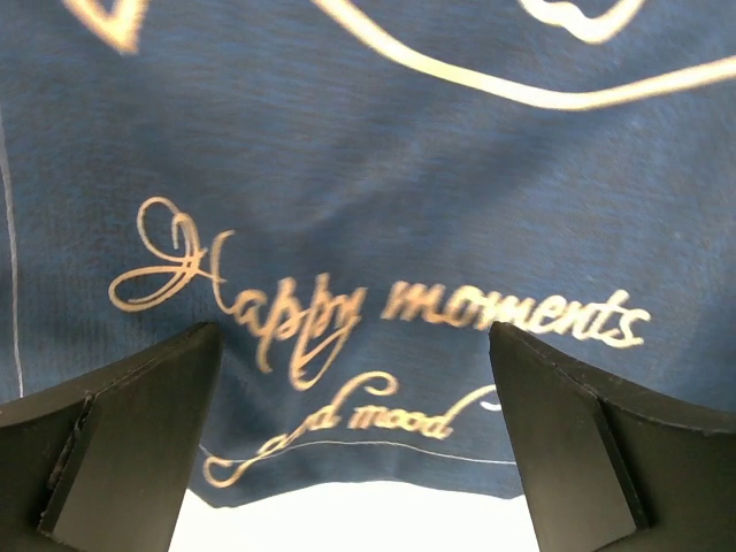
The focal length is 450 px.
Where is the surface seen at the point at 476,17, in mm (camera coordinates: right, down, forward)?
(29, -72, 121)

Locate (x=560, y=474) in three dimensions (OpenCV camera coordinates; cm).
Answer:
(4.1, 4.1, 9.6)

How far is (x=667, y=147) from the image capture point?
0.455 ft

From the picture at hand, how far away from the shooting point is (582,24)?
12.3 centimetres

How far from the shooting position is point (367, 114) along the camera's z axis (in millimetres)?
124

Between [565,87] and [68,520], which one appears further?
[565,87]

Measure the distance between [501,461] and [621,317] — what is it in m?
0.07

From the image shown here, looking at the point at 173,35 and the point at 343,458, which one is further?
the point at 343,458

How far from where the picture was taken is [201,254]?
0.423ft

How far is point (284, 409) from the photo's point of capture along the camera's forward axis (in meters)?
0.15

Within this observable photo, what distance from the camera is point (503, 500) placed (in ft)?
0.60

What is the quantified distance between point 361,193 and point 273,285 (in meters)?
0.04

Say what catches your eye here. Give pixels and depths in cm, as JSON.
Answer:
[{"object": "mat", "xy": [380, 173], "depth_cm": 12.9}]

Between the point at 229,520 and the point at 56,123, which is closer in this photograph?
the point at 56,123

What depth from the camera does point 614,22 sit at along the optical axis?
0.12 m

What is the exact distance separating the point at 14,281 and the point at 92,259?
2.3cm

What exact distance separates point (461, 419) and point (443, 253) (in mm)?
64

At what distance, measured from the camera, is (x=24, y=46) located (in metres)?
0.11
